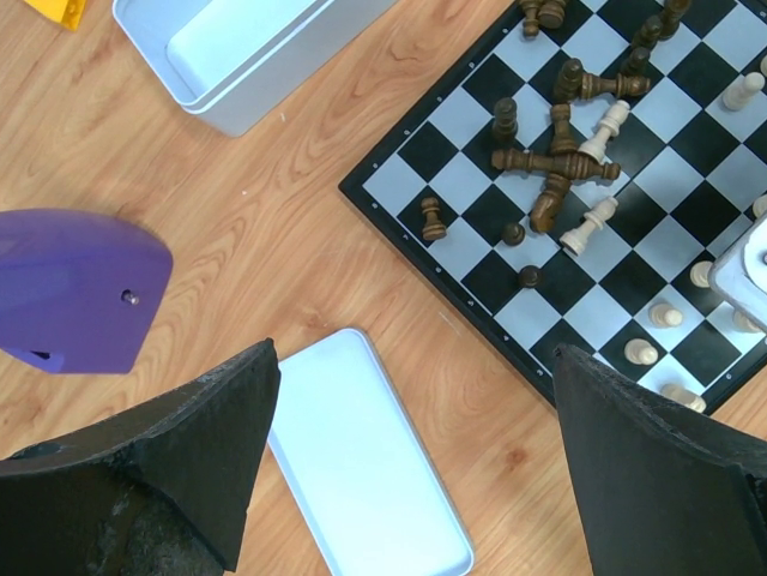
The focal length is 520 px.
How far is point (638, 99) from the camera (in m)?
0.337
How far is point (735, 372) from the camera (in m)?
0.326
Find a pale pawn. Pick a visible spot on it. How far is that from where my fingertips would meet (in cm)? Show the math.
Where the fingertips would meet: at (415, 354), depth ≈ 14.9 cm
Pale pawn: at (617, 113), depth ≈ 32.7 cm
Forward = object depth − fingertip depth = 32.7 − 14.9 = 17.8 cm
Right of the fingertips ≈ 12.7 cm
Down from the fingertips ≈ -13.1 cm
Total distance = √(forward² + right² + down²) = √(17.8² + 12.7² + (-13.1)²) = 25.5 cm
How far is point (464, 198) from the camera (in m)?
0.354
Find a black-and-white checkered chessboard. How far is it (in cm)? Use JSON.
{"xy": [705, 156], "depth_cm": 33.0}
